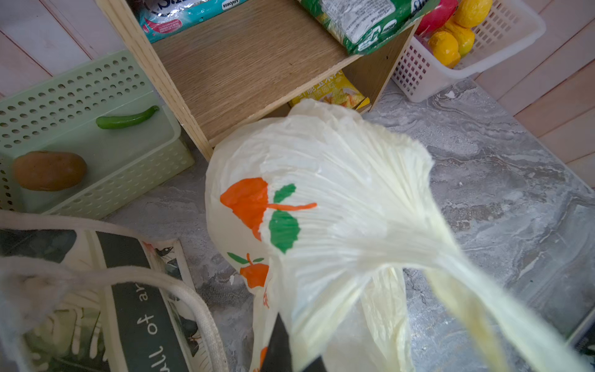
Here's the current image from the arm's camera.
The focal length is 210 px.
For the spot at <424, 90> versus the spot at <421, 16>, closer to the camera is the spot at <421, 16>.
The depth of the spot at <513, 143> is 16.2 inches.
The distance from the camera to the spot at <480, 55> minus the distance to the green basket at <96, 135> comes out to 2.6 inches.
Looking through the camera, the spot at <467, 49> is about 17.4 inches away.
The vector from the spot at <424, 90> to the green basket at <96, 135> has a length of 24.3 inches.
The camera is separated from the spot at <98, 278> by 6.5 inches.
